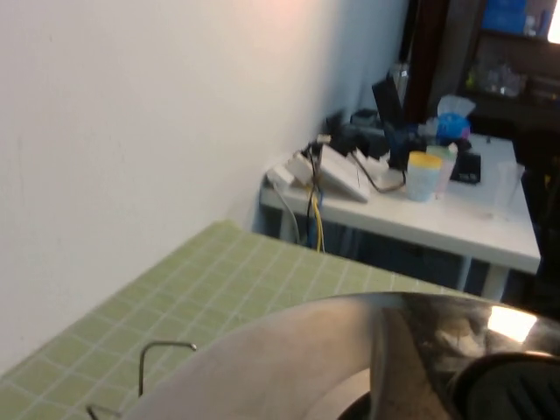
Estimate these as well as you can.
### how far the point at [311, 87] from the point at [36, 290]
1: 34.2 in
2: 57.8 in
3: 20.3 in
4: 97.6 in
1

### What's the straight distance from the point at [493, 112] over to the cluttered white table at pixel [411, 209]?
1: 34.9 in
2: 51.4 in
2

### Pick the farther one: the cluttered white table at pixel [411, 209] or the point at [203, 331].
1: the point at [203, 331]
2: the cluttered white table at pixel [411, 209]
2

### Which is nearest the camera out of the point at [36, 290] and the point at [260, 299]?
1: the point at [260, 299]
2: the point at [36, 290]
2

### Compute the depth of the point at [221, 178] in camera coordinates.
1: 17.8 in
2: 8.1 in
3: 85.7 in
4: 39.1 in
4

